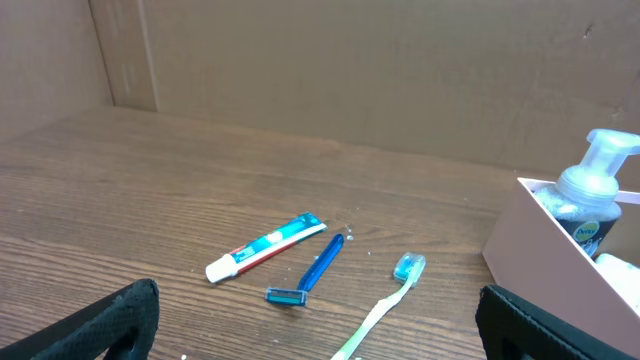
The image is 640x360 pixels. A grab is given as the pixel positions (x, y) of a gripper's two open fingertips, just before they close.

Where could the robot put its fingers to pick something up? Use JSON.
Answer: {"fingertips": [[272, 224], [294, 261]]}

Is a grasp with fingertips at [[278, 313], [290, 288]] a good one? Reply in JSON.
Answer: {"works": true}

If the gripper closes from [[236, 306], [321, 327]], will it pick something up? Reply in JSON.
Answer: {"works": false, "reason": "misses"}

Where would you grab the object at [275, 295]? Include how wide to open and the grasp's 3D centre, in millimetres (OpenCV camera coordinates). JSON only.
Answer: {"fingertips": [[279, 316], [291, 286]], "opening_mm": 34, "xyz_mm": [-32, 105, 286]}

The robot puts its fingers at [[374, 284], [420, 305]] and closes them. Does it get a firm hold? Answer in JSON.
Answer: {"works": false, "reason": "misses"}

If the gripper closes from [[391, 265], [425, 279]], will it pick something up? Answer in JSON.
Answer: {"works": true}

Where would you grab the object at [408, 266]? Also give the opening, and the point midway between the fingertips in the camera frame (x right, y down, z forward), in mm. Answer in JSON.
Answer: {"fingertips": [[387, 263], [429, 282]], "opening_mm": 45, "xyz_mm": [87, 93, 330]}

